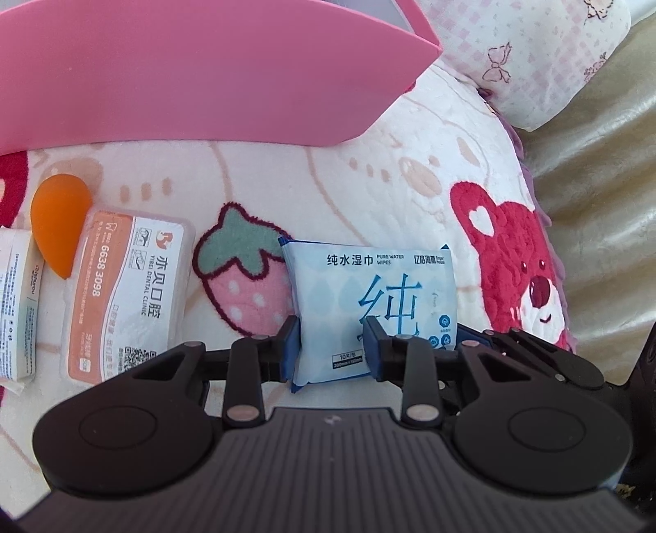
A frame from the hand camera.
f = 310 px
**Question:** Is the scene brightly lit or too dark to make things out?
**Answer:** The scene is brightly lit, and things are easy to make out.

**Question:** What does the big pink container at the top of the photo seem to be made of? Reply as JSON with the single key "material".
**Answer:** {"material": "plastic"}

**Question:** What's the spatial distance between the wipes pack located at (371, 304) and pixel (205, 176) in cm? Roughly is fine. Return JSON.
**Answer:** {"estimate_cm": 12}

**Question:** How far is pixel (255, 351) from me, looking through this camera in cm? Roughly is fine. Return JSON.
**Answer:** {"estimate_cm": 9}

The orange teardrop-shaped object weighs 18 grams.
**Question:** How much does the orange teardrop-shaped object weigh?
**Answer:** 18 grams

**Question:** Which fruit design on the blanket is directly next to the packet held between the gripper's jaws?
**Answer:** A strawberry design is directly to the left of the packet.

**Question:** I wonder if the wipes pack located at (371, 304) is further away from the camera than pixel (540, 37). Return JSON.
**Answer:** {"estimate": false}

